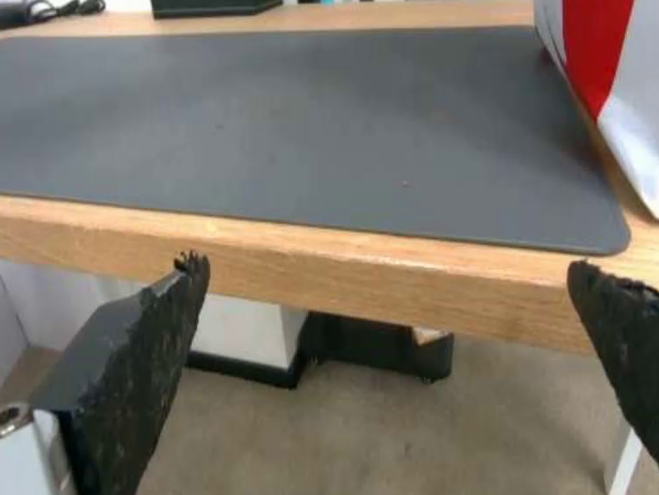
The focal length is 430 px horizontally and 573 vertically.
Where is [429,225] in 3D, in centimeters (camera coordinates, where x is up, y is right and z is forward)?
(0.7, 4.5, 18.8)

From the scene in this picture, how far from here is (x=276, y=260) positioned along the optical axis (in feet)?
0.644

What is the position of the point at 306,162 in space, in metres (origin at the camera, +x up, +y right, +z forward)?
(0.037, -0.013, 0.250)

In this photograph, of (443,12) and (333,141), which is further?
(443,12)

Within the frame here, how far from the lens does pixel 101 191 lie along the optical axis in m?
0.249

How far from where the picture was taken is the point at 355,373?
1.232 metres

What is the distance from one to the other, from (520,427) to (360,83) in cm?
93.8

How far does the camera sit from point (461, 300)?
17.3 centimetres

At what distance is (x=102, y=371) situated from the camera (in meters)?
0.083

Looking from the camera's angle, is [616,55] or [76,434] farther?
[616,55]

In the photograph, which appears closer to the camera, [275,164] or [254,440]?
[275,164]

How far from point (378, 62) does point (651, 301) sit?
341 mm

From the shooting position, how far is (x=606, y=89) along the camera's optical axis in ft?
0.610

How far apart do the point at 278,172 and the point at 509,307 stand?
0.136 metres

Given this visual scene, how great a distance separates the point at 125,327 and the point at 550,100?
0.940 ft

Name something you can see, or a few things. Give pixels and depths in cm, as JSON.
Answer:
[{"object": "matt grey mat", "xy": [281, 121], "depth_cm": 30.4}, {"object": "table", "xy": [421, 284], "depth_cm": 17.6}]

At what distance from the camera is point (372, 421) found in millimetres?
1106

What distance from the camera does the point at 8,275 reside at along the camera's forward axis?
138.5cm
